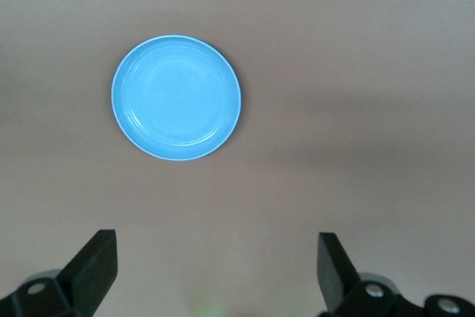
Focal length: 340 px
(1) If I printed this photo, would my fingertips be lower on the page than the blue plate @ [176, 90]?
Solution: yes
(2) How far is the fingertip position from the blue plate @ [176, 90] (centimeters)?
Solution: 39.8cm
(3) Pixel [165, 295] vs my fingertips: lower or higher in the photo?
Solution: lower
